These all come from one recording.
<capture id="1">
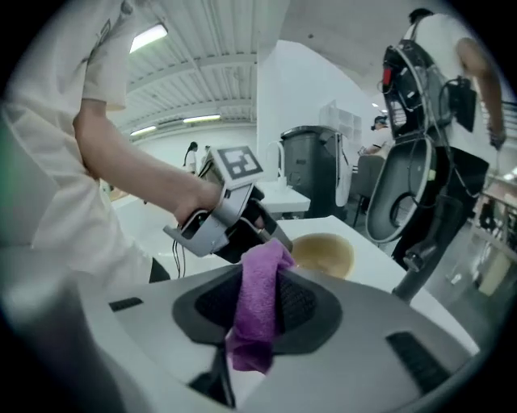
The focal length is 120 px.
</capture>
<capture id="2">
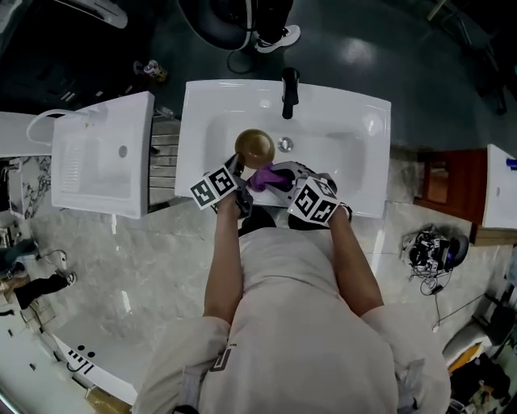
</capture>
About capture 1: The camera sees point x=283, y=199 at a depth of 61 cm.
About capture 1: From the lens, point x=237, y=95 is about 247 cm away.
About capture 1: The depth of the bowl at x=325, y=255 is 16 cm.
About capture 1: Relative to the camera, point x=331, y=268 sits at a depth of 14 cm.
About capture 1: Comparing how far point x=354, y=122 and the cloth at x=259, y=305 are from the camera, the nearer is the cloth at x=259, y=305.
